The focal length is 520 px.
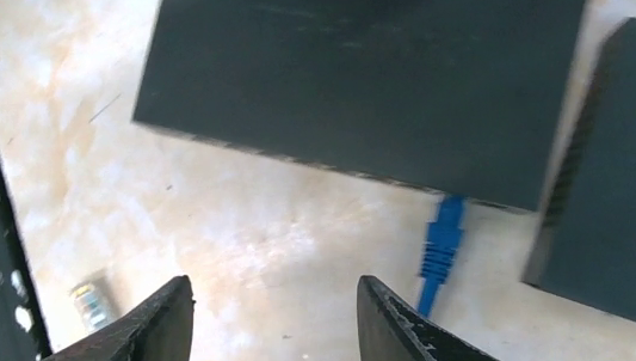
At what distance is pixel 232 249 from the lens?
221 millimetres

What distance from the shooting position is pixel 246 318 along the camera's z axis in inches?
8.53

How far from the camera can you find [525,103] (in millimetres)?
188

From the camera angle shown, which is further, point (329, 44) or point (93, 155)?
point (93, 155)

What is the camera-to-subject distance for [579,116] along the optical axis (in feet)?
0.669

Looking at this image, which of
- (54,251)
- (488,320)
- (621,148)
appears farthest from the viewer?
(54,251)

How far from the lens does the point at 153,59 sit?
207 millimetres

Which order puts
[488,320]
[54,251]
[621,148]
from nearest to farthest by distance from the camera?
[621,148] → [488,320] → [54,251]

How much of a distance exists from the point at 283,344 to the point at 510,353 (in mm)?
91

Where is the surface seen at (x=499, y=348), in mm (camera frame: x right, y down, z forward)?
(71, 66, 203)

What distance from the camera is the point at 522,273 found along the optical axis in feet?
0.673

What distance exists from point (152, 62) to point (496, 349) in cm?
17.8

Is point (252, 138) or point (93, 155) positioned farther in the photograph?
point (93, 155)

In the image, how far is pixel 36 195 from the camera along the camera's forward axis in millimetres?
235

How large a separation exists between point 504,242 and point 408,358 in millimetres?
133

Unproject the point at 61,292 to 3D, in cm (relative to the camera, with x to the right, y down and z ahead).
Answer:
(-11.9, 5.1, 22.9)

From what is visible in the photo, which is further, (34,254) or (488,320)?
(34,254)

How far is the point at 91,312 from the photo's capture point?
8.73 inches

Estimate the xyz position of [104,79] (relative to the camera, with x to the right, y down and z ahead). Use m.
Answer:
(-0.099, -0.047, 0.237)

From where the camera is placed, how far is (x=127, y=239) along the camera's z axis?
22.7 centimetres

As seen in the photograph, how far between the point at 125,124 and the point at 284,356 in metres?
0.126

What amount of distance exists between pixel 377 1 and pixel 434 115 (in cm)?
4.8

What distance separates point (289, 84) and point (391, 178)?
0.053m
